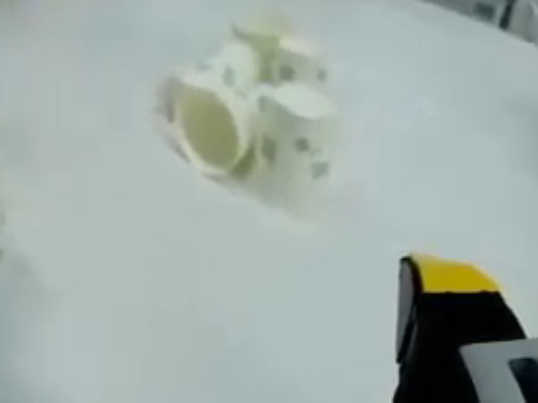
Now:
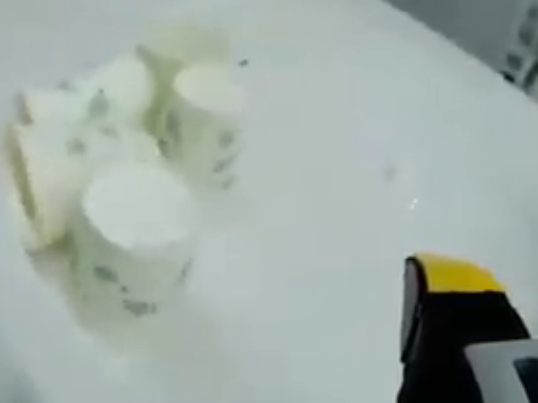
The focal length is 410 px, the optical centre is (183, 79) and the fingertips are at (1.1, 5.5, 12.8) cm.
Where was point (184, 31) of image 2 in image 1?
[260, 14]
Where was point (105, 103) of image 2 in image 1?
[231, 75]
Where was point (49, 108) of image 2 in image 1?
[201, 82]
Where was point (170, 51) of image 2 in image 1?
[260, 28]
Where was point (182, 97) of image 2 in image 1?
[291, 52]
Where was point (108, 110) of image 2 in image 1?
[235, 81]
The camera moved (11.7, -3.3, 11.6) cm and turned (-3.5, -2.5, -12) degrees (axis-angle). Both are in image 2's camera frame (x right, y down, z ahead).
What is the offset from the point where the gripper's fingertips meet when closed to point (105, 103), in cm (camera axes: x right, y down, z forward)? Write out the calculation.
Match in image 1: (231, 75)
Lens distortion: small
With the camera's turn undone = (231, 75) rotated by (3.5, 2.5, 12) degrees = (252, 62)
Disparity in x = 252 − 105 = 147 px
Pixels from centre = 252 − 183 = 69 px
Depth = (focal length × move right − pixels from centre × move ahead) ÷ disparity = (410 × 11.7 − 69 × 11.6) ÷ 147 = (4797 − 800.4) ÷ 147 = 3996.6 ÷ 147 = 27.2 cm
Right of the camera = (x − centre x) × depth ÷ focal length = (105 − 183) × 27.2 ÷ 410 = -5.2 cm
Down from the camera = (y − centre y) × depth ÷ focal length = (103 − 79) × 27.2 ÷ 410 = 1.6 cm
From the fingertips = (right, down, depth) − fingertips = (-5.2, 1.6, 27.2) − (1.1, 5.5, 12.8) = (-6.3, -3.9, 14.4) cm
If I closed now, would that point be between the fingertips? no
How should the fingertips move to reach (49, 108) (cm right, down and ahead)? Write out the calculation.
Match in image 1: (201, 82)
Lens distortion: small
With the camera's turn undone = (201, 82) rotated by (3.5, 2.5, 12) degrees = (220, 63)
Disparity in x = 220 − 49 = 171 px
Pixels from centre = 220 − 183 = 37 px
Depth = (focal length × move right − pixels from centre × move ahead) ÷ disparity = (410 × 11.7 − 37 × 11.6) ÷ 171 = (4797 − 429.2) ÷ 171 = 4367.8 ÷ 171 = 25.5 cm
Right of the camera ≈ -8.8 cm
Down from the camera ≈ 1.9 cm
From the fingertips = (right, down, depth) − fingertips = (-8.8, 1.9, 25.5) − (1.1, 5.5, 12.8) = (-9.9, -3.6, 12.7) cm
If I closed now, would that point be between the fingertips? no
